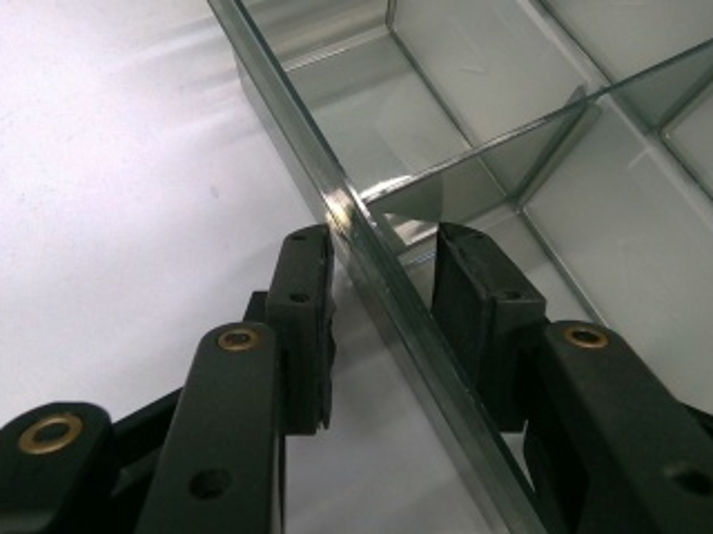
The real-world distance between the spot at pixel (192, 297) and the spot at pixel (513, 321) is approximately 7.3cm.
Of the pair the spot at pixel (513, 321) and the spot at pixel (192, 297), the one farther out is the spot at pixel (192, 297).
When the spot at pixel (587, 339) and the spot at pixel (116, 370) are compared by camera distance, the farther is the spot at pixel (116, 370).
The depth of the spot at pixel (582, 243) is 10.6cm.
